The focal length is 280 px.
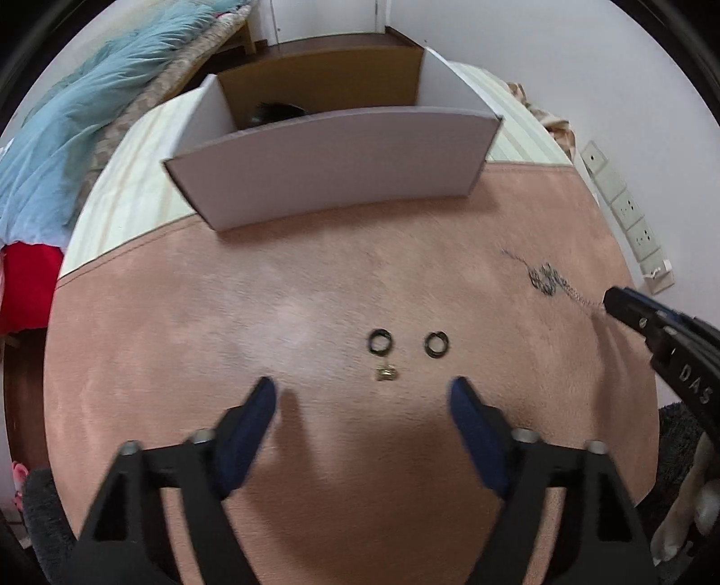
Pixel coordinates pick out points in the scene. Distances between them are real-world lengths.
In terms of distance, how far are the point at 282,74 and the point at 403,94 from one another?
0.106 m

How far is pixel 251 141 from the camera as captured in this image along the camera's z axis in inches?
4.14

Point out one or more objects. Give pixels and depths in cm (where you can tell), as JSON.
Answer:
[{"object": "open white cardboard box", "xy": [332, 158], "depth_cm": 12.8}, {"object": "pink cloth", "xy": [189, 306], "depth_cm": 14.6}, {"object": "small gold charm", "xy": [385, 373], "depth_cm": 13.3}, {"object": "necklace", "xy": [544, 278]}]

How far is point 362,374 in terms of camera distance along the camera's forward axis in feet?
0.440

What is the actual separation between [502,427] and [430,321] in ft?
0.246

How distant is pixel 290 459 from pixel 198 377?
0.223 feet

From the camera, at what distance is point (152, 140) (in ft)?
0.713

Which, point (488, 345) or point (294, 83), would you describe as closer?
point (488, 345)

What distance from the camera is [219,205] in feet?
0.461

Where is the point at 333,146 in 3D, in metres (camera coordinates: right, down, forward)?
(-0.014, -0.079, 0.120)

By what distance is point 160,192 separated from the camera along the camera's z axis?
0.596 feet

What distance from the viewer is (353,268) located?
15.4 centimetres

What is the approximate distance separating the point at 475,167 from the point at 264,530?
9.58 inches

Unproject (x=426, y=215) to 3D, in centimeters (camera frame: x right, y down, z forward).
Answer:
(4.2, -5.8, 16.8)

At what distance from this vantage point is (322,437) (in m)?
0.123

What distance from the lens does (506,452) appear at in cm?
6.6

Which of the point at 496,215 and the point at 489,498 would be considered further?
the point at 496,215

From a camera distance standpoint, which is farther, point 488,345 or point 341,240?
point 341,240
